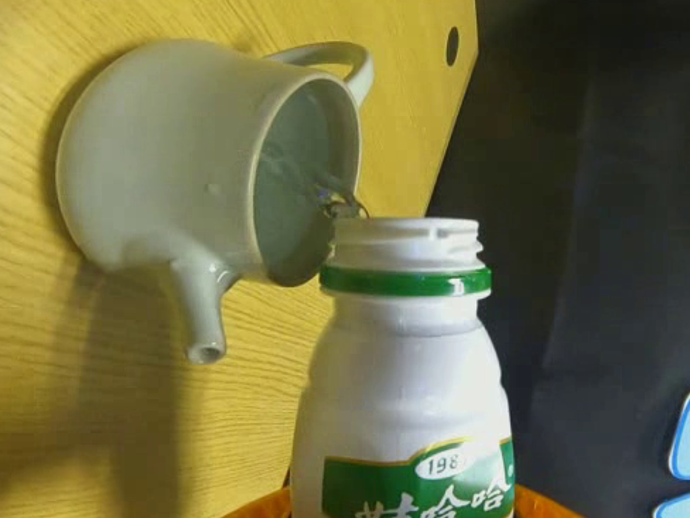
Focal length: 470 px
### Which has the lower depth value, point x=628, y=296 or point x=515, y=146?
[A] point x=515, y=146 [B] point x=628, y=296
[B] point x=628, y=296

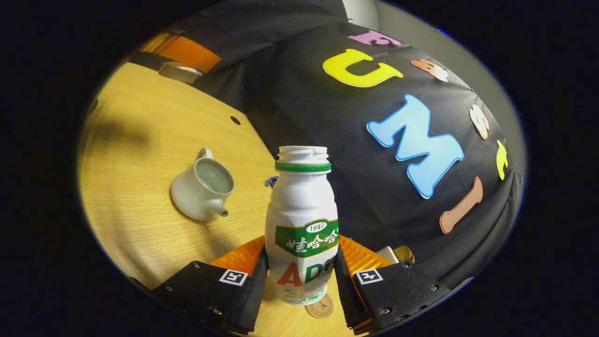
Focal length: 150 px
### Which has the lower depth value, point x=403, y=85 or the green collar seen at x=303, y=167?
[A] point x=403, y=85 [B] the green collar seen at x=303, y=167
[B] the green collar seen at x=303, y=167

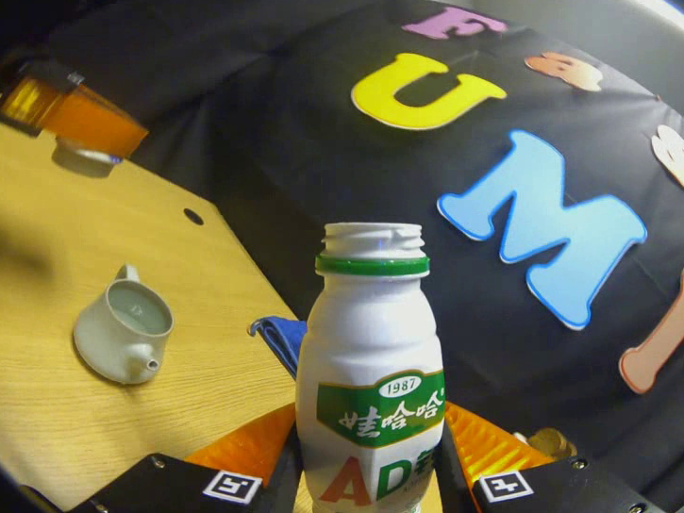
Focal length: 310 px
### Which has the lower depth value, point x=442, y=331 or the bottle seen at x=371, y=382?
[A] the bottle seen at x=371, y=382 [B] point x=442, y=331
[A] the bottle seen at x=371, y=382

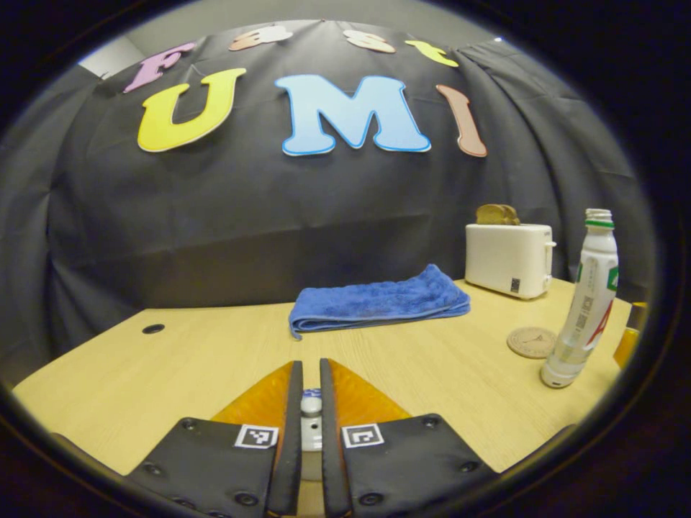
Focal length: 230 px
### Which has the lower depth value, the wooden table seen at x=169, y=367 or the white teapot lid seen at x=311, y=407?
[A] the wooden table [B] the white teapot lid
[B] the white teapot lid

